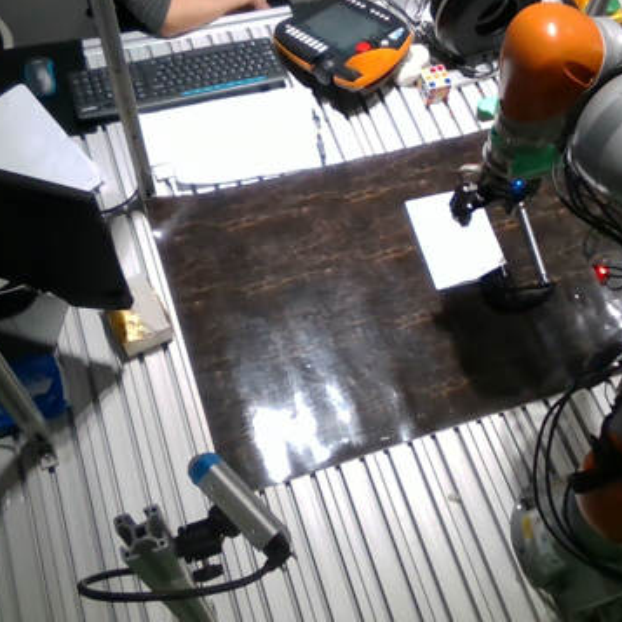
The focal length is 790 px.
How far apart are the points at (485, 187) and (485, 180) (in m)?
0.01
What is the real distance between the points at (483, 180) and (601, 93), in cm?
36.1
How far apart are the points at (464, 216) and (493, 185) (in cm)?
10.3
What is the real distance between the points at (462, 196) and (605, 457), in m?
0.48
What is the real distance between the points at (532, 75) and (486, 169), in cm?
25.1
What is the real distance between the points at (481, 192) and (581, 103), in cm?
26.4
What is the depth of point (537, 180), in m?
1.27
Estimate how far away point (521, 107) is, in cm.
102.8
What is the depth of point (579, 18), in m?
0.97
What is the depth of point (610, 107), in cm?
86.0
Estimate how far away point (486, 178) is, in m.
1.22
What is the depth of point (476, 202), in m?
1.27
